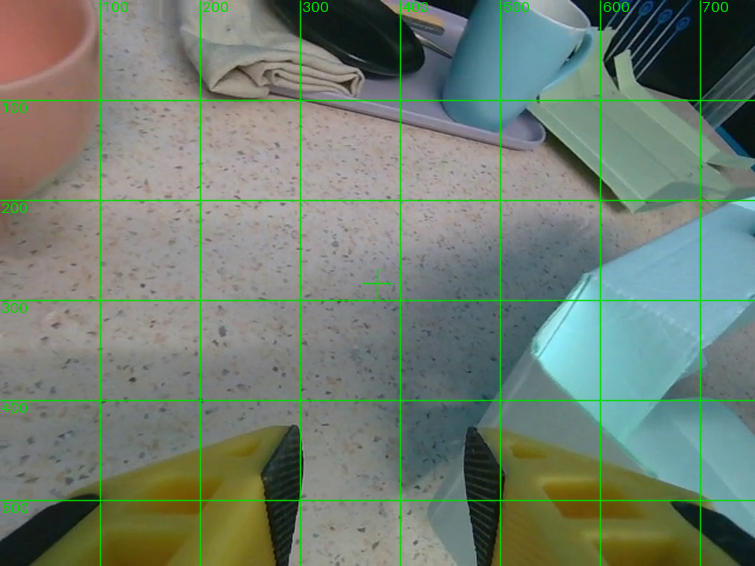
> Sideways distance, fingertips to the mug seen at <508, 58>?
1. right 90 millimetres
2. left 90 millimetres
1.
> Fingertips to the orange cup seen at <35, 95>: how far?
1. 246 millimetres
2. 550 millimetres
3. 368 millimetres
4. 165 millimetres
4.
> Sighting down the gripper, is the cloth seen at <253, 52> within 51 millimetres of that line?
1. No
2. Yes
1.
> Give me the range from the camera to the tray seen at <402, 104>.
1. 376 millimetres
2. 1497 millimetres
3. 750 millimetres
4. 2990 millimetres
1.
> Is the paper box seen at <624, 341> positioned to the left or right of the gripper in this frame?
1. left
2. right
2.
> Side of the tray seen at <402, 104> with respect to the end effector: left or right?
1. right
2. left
1.
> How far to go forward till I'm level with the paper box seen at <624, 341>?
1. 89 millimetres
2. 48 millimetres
2.
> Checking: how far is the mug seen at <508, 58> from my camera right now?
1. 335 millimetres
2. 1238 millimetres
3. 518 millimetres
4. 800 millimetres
1.
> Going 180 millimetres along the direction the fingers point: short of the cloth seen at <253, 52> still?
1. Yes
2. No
1.
